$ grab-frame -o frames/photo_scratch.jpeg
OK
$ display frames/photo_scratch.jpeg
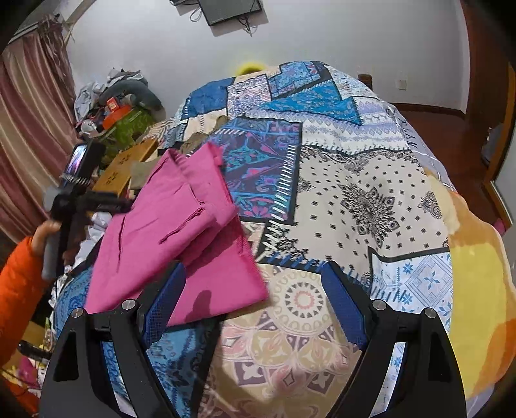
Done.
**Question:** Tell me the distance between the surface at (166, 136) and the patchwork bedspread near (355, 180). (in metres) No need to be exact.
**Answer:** About 0.66 m.

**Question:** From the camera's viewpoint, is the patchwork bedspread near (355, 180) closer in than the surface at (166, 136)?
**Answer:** yes

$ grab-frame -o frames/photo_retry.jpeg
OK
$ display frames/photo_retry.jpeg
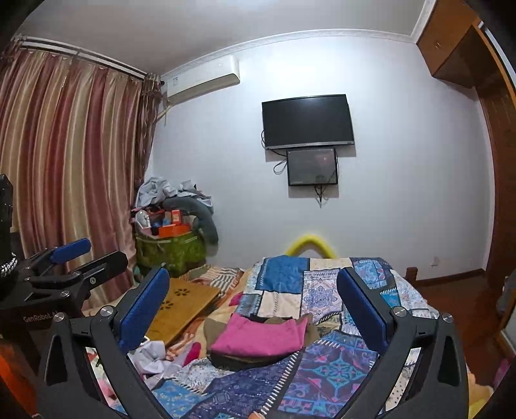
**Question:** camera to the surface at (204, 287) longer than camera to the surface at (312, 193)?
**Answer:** no

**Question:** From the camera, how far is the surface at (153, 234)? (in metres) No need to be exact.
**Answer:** Looks like 1.57 m.

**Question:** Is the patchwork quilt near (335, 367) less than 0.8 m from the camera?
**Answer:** yes

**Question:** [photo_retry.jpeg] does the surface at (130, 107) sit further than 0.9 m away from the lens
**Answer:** yes

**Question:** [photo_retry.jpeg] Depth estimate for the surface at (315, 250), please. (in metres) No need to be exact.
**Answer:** 1.61 m from the camera.

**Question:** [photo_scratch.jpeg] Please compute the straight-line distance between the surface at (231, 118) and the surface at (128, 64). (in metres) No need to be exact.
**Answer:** My estimate is 1.54 m.

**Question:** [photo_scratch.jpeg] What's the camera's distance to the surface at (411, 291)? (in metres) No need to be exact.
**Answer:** The surface at (411, 291) sits about 0.16 m away.

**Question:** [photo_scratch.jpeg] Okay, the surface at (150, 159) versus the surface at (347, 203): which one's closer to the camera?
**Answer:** The closer one is the surface at (347, 203).

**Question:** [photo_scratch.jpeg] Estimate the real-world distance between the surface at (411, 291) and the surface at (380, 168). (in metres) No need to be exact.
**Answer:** Just about 0.19 m.

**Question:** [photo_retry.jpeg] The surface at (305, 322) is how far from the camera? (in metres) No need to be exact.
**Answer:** Looks like 0.50 m.

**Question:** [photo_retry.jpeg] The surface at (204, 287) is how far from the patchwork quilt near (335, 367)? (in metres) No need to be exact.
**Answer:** They're about 0.77 m apart.

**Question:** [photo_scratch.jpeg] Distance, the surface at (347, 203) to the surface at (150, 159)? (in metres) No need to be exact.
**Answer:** Straight line: 0.66 m.

